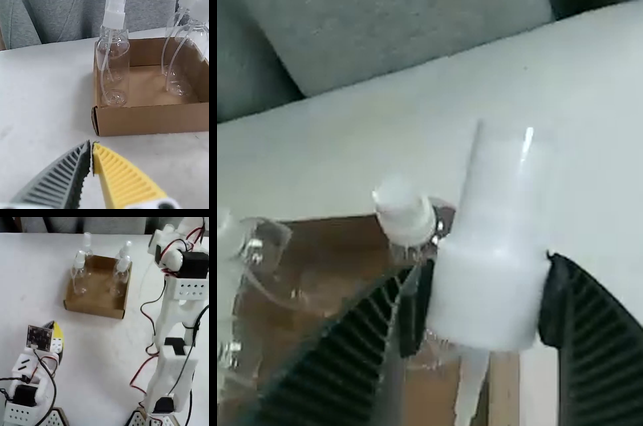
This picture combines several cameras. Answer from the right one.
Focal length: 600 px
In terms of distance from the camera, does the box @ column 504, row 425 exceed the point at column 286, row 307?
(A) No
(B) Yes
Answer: A
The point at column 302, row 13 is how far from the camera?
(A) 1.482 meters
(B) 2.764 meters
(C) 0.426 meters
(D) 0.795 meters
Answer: C
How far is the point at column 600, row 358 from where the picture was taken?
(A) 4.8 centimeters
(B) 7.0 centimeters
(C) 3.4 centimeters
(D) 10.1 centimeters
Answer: D
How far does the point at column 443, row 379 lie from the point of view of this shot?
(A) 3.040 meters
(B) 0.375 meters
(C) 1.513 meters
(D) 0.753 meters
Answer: B
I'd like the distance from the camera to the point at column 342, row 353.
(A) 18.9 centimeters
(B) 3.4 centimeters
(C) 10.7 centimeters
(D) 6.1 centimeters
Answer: C
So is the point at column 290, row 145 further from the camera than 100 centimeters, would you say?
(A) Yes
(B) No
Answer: B
